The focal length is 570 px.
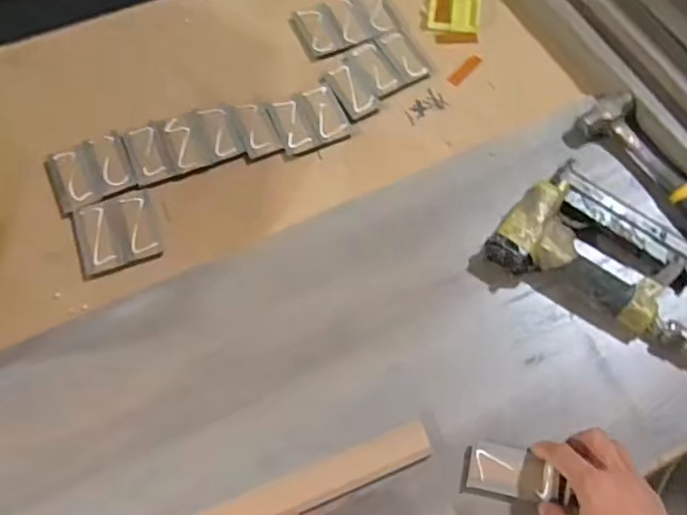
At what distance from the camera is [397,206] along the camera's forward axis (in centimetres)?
60.8

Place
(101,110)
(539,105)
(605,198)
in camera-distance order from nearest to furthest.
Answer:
(605,198), (539,105), (101,110)

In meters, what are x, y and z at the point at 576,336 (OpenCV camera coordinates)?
(0.235, 0.080, 0.563)

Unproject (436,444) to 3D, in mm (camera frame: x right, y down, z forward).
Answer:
(85, 171, 517)

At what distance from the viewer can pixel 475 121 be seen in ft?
2.22

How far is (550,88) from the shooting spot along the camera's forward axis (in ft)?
2.29

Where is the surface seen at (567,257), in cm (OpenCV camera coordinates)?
(22.7, 0.0, 56.4)

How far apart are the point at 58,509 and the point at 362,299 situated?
0.33 m

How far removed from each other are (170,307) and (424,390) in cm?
26.5

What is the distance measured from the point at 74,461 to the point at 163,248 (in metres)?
0.22

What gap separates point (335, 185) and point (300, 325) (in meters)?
0.17

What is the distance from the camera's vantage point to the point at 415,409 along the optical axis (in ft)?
1.75

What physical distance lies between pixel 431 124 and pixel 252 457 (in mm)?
418

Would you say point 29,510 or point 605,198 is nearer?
point 29,510

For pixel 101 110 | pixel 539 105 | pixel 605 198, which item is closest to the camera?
pixel 605 198

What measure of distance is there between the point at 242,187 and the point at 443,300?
25.4 cm

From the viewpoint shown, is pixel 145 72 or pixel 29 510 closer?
pixel 29 510

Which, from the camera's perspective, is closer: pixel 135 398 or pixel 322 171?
pixel 135 398

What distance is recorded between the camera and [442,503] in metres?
0.49

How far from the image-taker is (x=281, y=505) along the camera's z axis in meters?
0.52

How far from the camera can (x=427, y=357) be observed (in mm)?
551

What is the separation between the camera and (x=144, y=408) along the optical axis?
540 mm

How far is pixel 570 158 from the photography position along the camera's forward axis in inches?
25.37
